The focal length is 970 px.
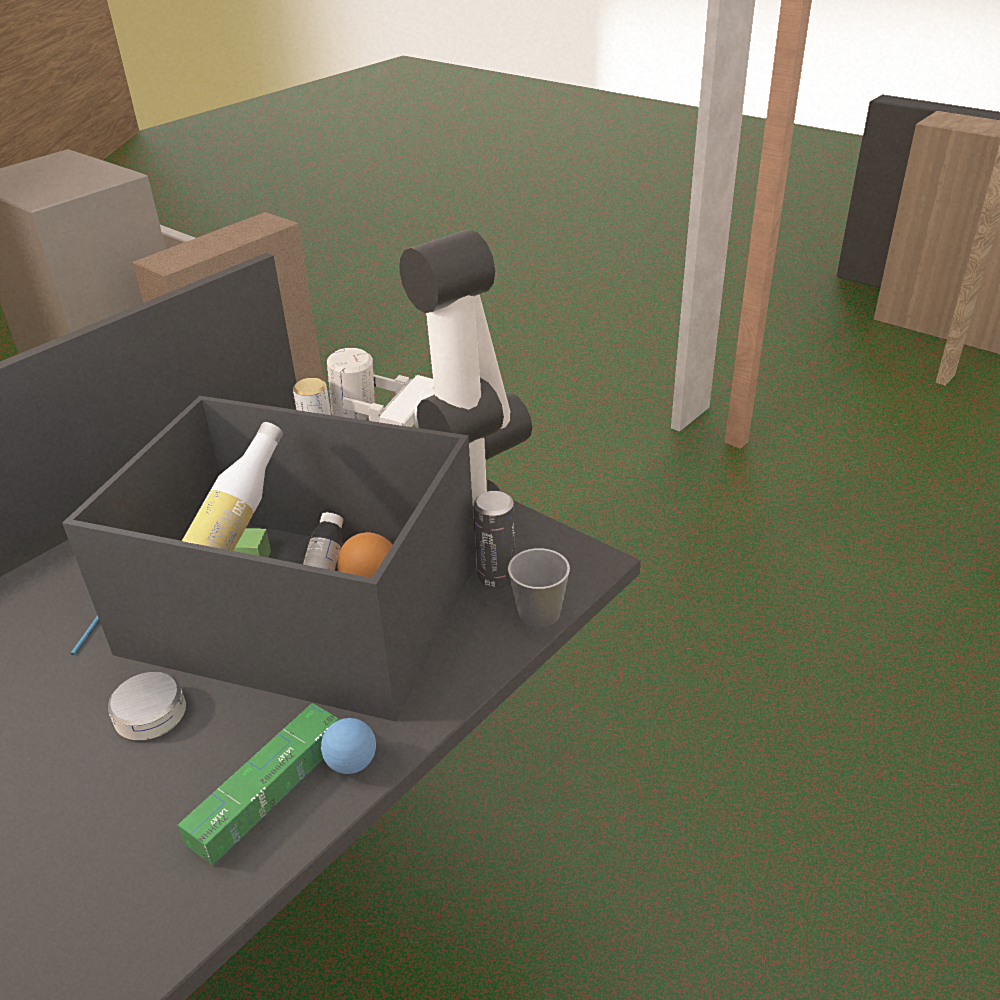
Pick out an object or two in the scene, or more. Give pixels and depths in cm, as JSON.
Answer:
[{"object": "bottle", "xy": [325, 542], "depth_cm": 130.7}, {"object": "jar", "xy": [350, 380], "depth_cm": 157.0}]

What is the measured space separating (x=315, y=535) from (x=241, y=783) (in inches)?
14.46

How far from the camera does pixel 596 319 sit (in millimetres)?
3474

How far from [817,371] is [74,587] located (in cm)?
244.6

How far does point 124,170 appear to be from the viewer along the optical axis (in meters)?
2.546

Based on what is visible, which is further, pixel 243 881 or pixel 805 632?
pixel 805 632

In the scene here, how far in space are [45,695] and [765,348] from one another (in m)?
2.622

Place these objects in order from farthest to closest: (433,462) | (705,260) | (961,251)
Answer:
1. (961,251)
2. (705,260)
3. (433,462)

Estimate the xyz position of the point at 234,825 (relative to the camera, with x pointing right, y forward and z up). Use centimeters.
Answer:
(-28.0, 102.6, -34.3)

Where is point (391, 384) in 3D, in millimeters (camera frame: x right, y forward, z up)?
(-182, 1635, 194)

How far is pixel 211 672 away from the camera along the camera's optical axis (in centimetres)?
122.5

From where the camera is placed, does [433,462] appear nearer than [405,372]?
Yes

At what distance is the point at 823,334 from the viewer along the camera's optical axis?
3.329m

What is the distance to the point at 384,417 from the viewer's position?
1.541 m

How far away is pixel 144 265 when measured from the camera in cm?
243.8

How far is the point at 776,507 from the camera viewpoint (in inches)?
101.01

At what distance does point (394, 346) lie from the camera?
3359 millimetres

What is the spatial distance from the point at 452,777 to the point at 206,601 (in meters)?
0.910
